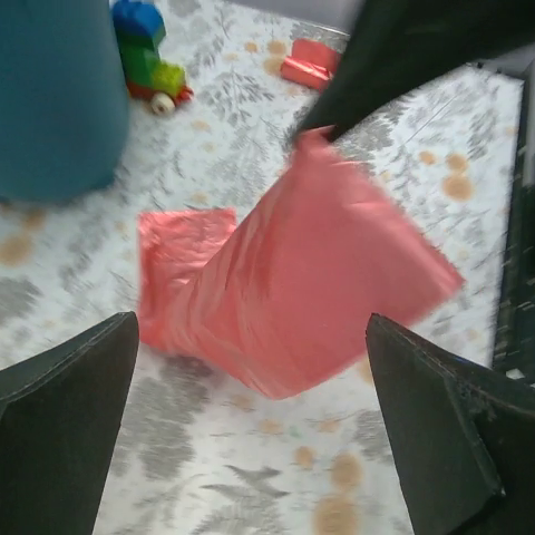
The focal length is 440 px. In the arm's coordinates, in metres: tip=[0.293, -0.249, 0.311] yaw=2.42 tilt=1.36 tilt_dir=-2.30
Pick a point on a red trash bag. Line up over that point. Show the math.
Red trash bag: pixel (271, 298)
Where the gripper would land: (234, 435)
Offset right in the image ≈ 0.010 m
Offset up in the image ≈ 0.026 m
Image right, in the arm's axes = (cos(yaw), sin(yaw)) = (cos(2.42), sin(2.42)) = (-0.751, 0.661)
Image up, in the arm's axes = (-sin(yaw), cos(yaw)) = (-0.661, -0.751)
Move = offset right × image right + offset up × image up = 0.010 × (-0.751, 0.661) + 0.026 × (-0.661, -0.751) = (-0.025, -0.013) m
Goal = tip + move = (0.293, -0.249) + (-0.025, -0.013) = (0.268, -0.262) m
Length of the move = √((-0.025)² + (-0.013)²) = 0.028 m
Lined up before the move (within 0.02 m)? 0.028 ≥ 0.02, so no
